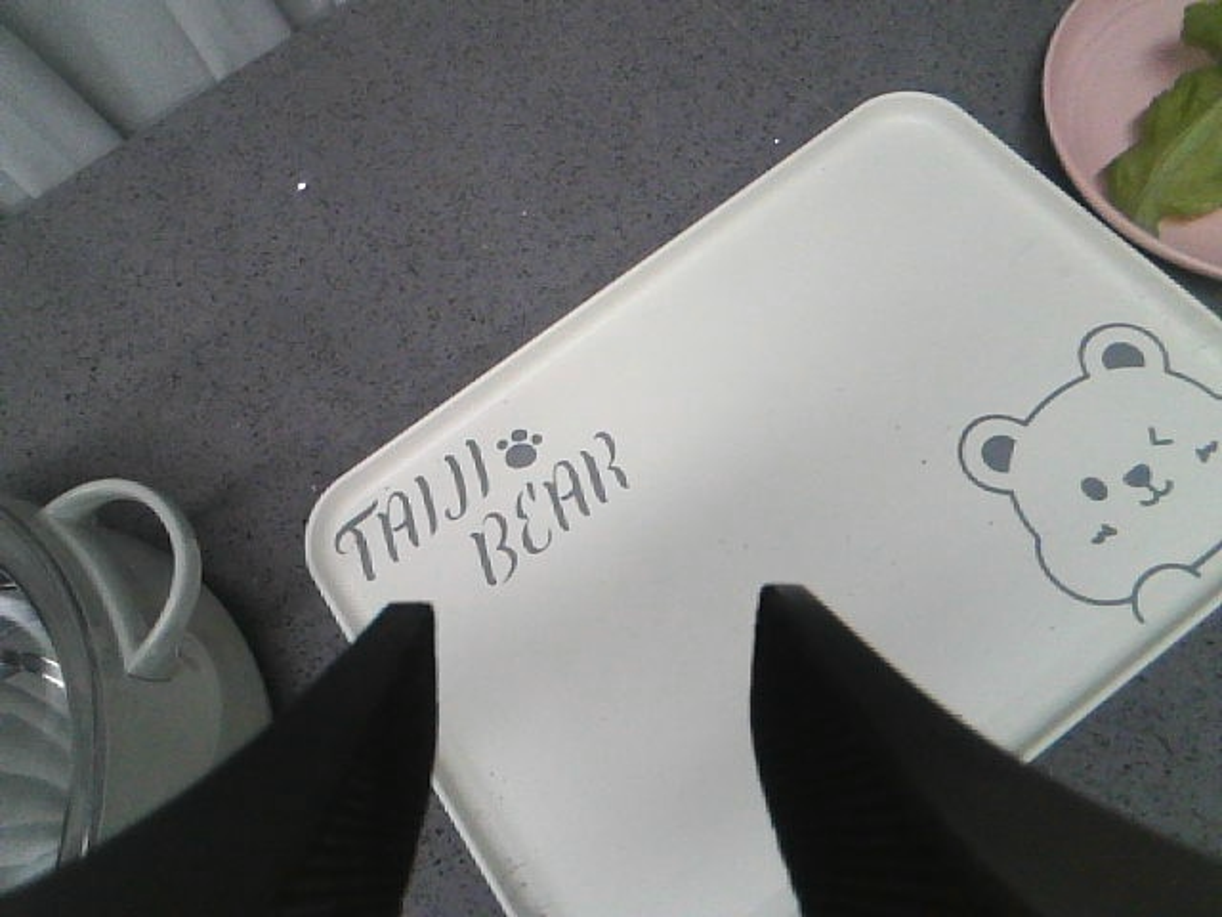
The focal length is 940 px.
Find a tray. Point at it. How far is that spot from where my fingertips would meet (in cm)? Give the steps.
Where the fingertips would meet: at (591, 652), depth ~ 12.0 cm
Tray: at (884, 390), depth ~ 42.4 cm
Ahead = object depth - fingertip depth = 42.4 - 12.0 = 30.4 cm
Right of the fingertips ~ 13.2 cm
Down from the fingertips ~ -4.2 cm
Straight-line distance = sqrt(ahead**2 + right**2 + down**2) = sqrt(30.4**2 + 13.2**2 + (-4.2)**2) = 33.4 cm
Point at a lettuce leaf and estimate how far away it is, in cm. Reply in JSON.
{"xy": [1169, 176], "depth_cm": 43.2}
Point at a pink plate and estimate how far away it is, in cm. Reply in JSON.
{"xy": [1117, 52], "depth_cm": 46.2}
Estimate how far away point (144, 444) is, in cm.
48.4
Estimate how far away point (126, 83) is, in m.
0.560
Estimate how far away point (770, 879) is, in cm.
35.7
